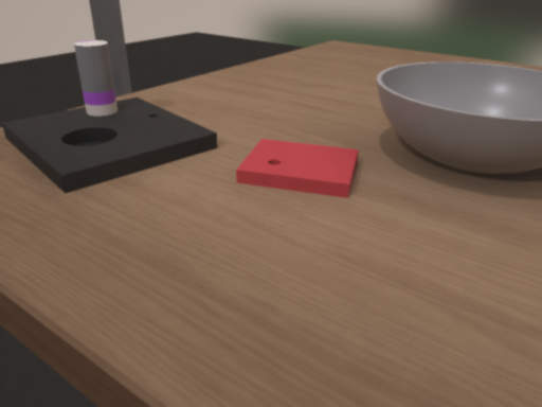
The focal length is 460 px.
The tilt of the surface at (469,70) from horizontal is 78 degrees.
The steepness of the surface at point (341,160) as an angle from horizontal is 0 degrees.
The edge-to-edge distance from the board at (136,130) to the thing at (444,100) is 111 millimetres.
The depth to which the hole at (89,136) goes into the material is 10 millimetres.
